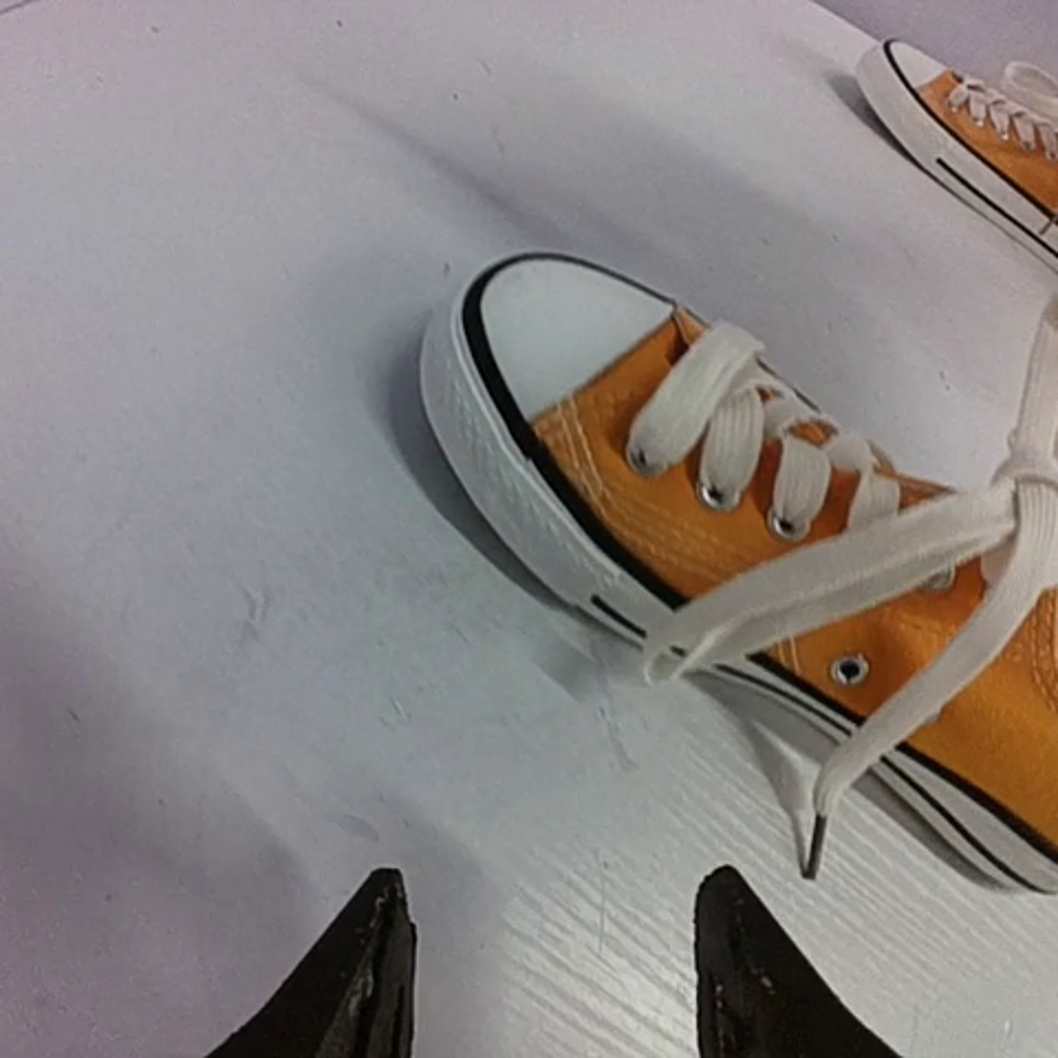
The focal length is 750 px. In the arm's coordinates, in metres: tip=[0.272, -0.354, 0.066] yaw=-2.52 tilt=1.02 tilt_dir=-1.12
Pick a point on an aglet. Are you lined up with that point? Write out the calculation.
Aglet: pixel (814, 849)
Where the gripper would land, going straight down: (489, 908)
Offset right in the image ≈ 0.082 m
Offset up in the image ≈ 0.013 m
Image right, in the arm's axes = (cos(yaw), sin(yaw)) = (cos(-2.52), sin(-2.52)) = (-0.813, -0.582)
Image up, in the arm's axes = (-sin(yaw), cos(yaw)) = (0.582, -0.813)
Move = offset right × image right + offset up × image up = 0.082 × (-0.813, -0.582) + 0.013 × (0.582, -0.813) = (-0.059, -0.058) m
Target = tip + move = (0.272, -0.354) + (-0.059, -0.058) = (0.213, -0.412) m
Length of the move = √((-0.059)² + (-0.058)²) = 0.083 m
Lined up (within 0.02 m)? 0.083 ≥ 0.02, so no
